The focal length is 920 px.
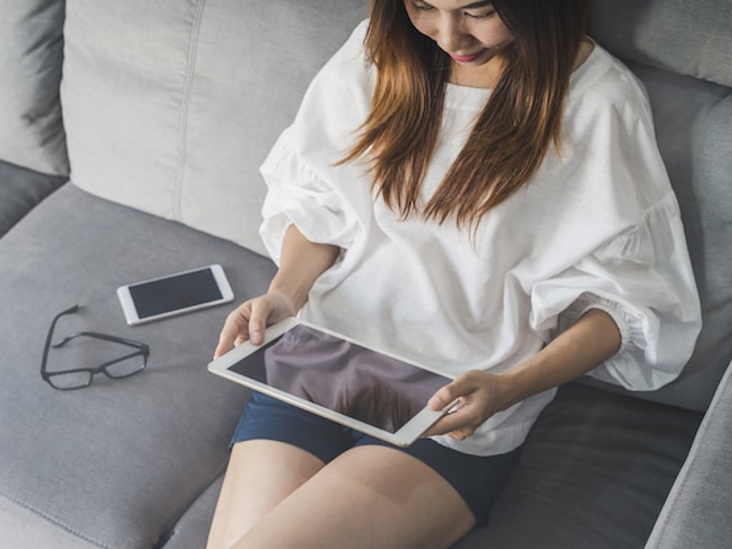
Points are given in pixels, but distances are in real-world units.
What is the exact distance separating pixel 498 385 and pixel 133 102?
0.92m

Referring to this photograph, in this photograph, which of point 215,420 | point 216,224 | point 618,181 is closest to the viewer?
point 618,181

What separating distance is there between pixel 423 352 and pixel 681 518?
0.44m

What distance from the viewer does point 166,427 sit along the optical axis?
1393mm

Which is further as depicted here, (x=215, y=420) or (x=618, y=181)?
(x=215, y=420)

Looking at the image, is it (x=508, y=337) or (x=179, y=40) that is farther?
(x=179, y=40)

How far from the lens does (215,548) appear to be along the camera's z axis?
3.95ft

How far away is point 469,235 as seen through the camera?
1.25 m

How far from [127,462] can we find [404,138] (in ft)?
2.02

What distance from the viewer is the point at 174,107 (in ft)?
5.42

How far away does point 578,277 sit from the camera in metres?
1.24

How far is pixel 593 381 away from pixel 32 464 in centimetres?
85

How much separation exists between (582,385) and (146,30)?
96cm

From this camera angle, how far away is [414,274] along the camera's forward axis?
1.32m

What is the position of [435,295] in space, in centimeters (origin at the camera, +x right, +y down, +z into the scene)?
(10, 3, 129)

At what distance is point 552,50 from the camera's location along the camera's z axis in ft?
3.79

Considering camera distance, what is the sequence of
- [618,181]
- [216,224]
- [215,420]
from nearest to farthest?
[618,181], [215,420], [216,224]

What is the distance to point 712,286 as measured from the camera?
1313 mm

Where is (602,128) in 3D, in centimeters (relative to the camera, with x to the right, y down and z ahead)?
(30, -19, 119)

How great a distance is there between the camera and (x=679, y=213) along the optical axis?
1.25 meters

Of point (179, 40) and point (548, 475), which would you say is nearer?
point (548, 475)

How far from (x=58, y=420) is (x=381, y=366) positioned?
21.2 inches

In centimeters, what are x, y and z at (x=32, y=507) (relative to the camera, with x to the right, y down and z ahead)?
(-47, 33, 129)
